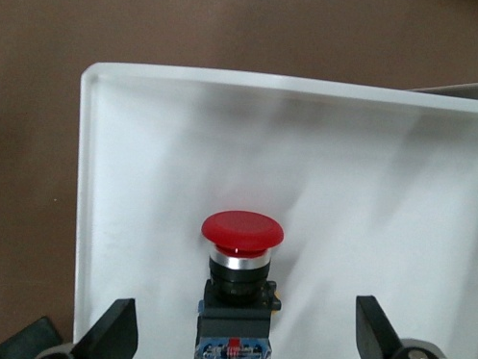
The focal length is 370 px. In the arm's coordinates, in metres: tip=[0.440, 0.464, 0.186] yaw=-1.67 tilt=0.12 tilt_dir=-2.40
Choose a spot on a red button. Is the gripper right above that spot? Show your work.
Red button: pixel (239, 293)
Where the gripper would land: (244, 282)
Error right in the picture: about -0.002 m
Error up in the picture: about -0.005 m
Picture right, in the arm's axes = (cos(yaw), sin(yaw)) = (cos(-1.67), sin(-1.67)) = (-0.099, -0.995)
Picture up, in the arm's axes = (-sin(yaw), cos(yaw)) = (0.995, -0.099)
Move = error right * picture right + error up * picture up = -0.002 * (-0.099, -0.995) + (-0.005) * (0.995, -0.099) = (-0.005, 0.002) m
Goal = tip + move = (0.440, 0.464) + (-0.005, 0.002) = (0.435, 0.466) m
Distance to move = sqrt((-0.005)^2 + 0.002^2) = 0.005 m
Lined up (within 0.02 m)? 0.005 < 0.02, so yes
